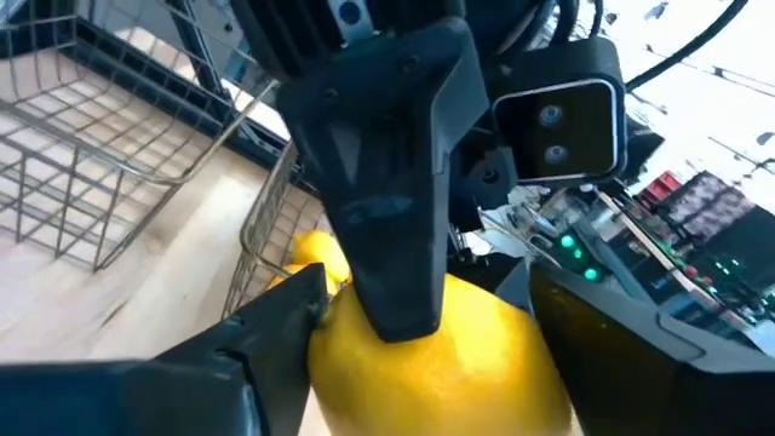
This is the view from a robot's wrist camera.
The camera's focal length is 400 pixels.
Tell me the distance between the camera and the lemon @ <466, 382>. Roughly is fine. Answer in a sentence.
The photo places the lemon @ <466, 382> at a depth of 76 mm.
Across and up/down, how far is the lemon @ <466, 382> from where the TCP is pointing? Roughly is fine. Answer in a sentence.
To aim the arm at the lemon @ <466, 382>, jog it 5 mm right and 1 mm down.
